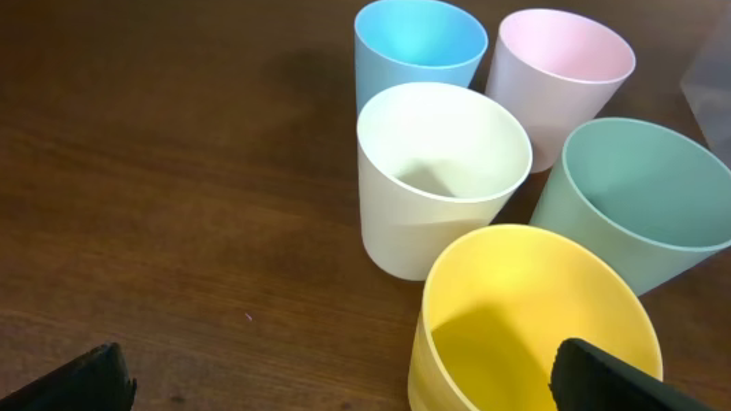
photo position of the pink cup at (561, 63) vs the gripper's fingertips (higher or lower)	Higher
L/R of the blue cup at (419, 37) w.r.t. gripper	Right
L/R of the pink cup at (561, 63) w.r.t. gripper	Right
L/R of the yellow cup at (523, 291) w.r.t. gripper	Right
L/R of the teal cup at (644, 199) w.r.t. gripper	Right
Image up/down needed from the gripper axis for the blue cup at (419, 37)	Up
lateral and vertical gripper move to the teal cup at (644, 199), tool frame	Right by 156 millimeters, then down by 25 millimeters
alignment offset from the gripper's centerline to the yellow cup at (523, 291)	Right by 74 millimeters, then down by 40 millimeters
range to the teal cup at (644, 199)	230 millimeters
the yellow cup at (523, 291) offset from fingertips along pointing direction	79 millimeters
